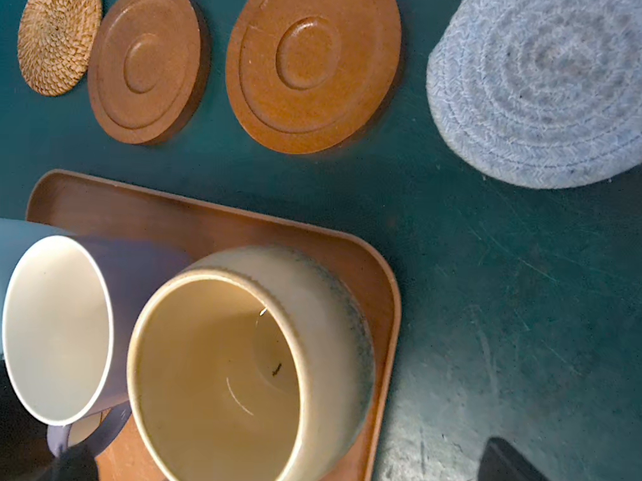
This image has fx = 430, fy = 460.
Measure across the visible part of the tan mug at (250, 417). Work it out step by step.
Physical size ≈ 9.8 cm
Opposite edges: (162, 471), (372, 345)
Size in pixels = √((372 − 162)² + (471 − 345)²) = 245 px
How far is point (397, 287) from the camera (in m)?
0.221
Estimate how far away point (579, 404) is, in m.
0.187
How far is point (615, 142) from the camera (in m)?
0.183
